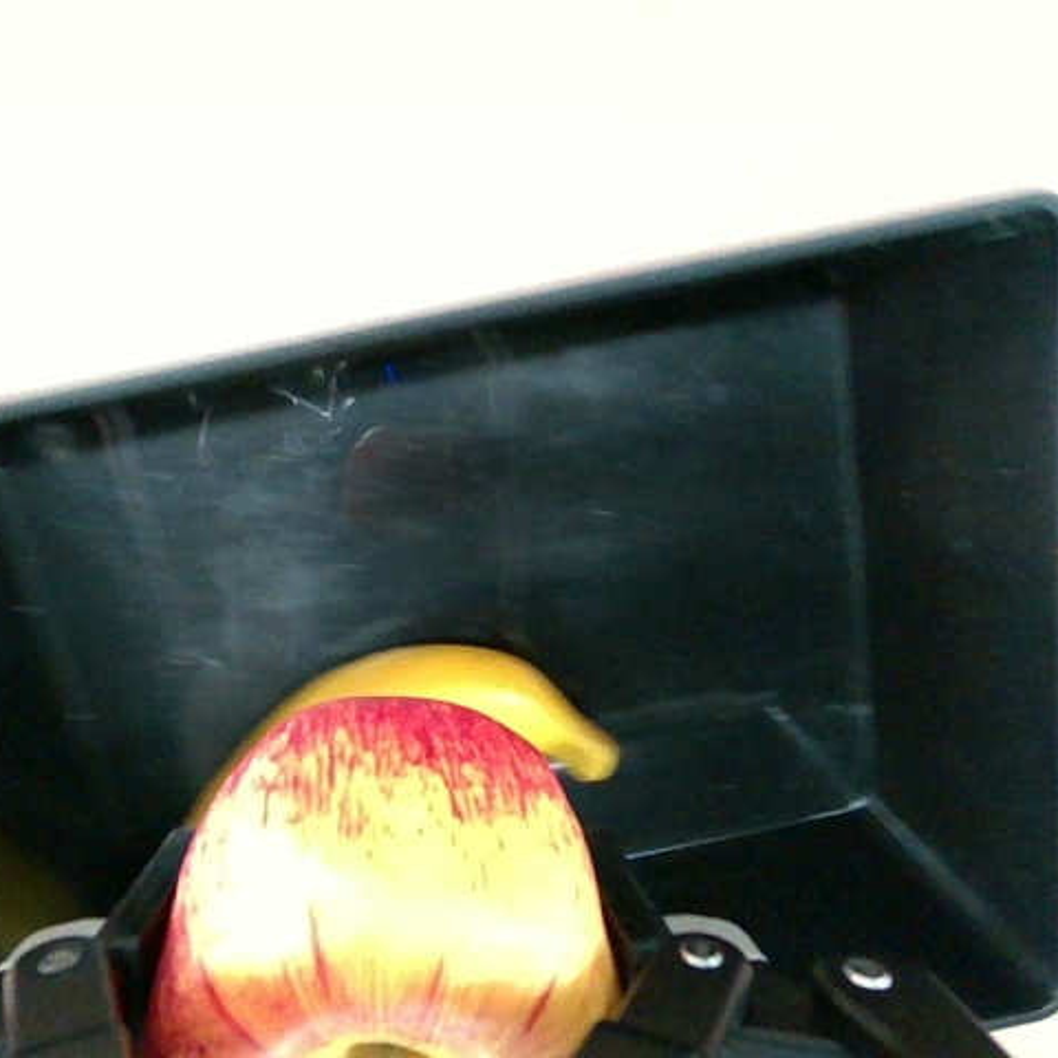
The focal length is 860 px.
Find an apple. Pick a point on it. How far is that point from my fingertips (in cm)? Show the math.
Where the fingertips would meet: pixel (396, 861), depth ≈ 16.4 cm
Apple: pixel (386, 893), depth ≈ 11.3 cm
Forward = object depth - fingertip depth = 11.3 - 16.4 = -5.1 cm
Right of the fingertips ≈ 0.2 cm
Down from the fingertips ≈ -1.5 cm
Straight-line distance = sqrt(forward^2 + right^2 + down^2) = sqrt((-5.1)^2 + 0.2^2 + (-1.5)^2) = 5.3 cm
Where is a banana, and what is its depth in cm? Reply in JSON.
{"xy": [483, 682], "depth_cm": 29.1}
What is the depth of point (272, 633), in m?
0.313
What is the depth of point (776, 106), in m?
0.275
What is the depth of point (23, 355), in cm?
28.3
